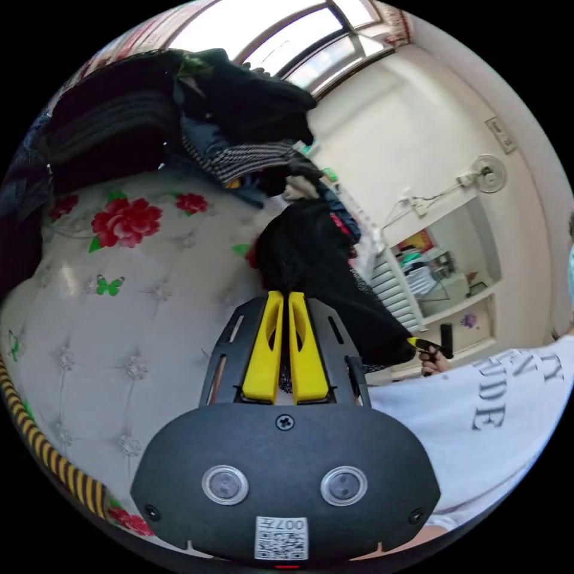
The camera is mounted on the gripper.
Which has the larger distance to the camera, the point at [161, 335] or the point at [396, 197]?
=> the point at [396, 197]
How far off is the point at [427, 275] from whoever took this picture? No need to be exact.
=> 9 feet
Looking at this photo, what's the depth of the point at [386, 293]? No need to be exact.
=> 7 feet
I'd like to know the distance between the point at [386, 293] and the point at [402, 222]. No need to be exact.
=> 3 feet
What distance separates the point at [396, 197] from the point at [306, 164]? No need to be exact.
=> 5 feet
